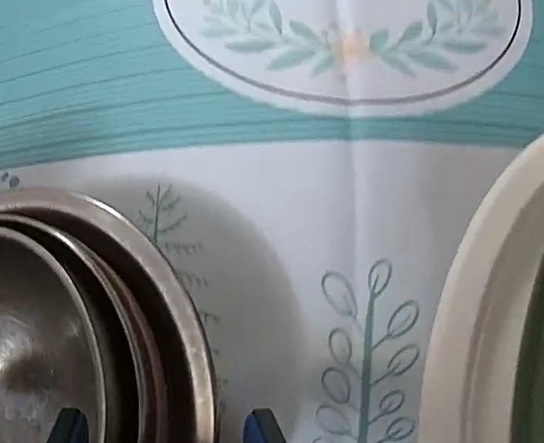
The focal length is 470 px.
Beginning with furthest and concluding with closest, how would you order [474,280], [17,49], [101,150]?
1. [17,49]
2. [101,150]
3. [474,280]

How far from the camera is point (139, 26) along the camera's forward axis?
0.725ft

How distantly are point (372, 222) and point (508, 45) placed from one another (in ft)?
0.38

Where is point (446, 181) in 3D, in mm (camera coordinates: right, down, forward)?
(69, -17, 174)

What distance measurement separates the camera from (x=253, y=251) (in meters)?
0.18

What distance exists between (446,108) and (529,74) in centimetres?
5.1

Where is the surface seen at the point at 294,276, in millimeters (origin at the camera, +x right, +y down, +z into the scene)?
(8, 20, 170)

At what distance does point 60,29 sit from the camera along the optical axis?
23.3 cm

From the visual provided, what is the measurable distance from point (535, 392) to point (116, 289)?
0.12 meters

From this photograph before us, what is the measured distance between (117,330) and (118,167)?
10.7 centimetres

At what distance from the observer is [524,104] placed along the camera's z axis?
0.18m

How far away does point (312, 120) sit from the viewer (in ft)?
0.62

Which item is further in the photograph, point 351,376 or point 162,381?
point 351,376

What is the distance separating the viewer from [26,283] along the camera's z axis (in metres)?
0.12

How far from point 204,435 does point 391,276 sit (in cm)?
8.9

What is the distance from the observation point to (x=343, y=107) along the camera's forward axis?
18.9 centimetres

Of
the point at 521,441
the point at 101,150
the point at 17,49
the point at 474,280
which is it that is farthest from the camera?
the point at 17,49

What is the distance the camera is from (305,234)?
0.574ft

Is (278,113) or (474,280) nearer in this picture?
(474,280)

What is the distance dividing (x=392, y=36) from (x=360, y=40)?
1.6cm

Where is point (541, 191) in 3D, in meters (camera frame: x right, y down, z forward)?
(0.099, -0.015, 0.149)

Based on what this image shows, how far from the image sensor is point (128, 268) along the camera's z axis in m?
0.12

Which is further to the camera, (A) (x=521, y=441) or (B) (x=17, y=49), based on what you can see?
(B) (x=17, y=49)
